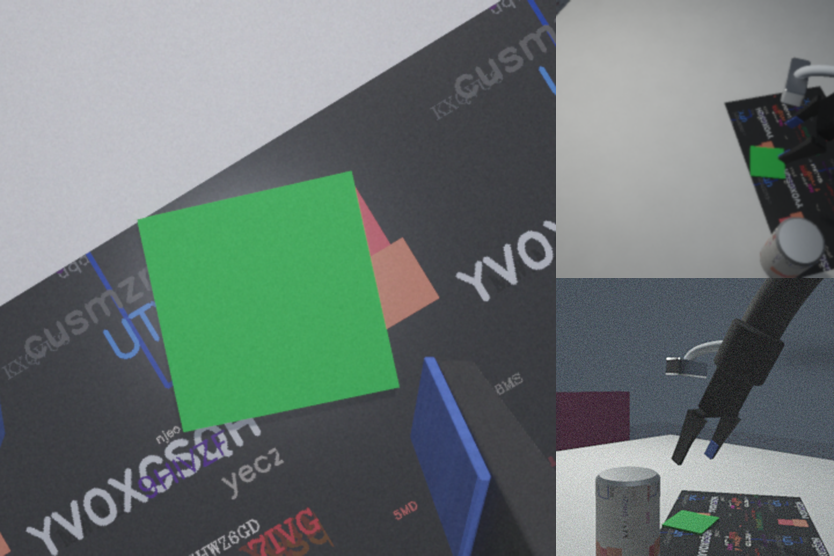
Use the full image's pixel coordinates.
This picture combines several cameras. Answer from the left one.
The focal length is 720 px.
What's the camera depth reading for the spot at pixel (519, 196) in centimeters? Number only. 22.4
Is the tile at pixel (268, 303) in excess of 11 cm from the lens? yes
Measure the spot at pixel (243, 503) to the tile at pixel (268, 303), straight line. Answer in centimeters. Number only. 6.2
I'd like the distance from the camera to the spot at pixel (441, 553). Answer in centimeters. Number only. 22.3
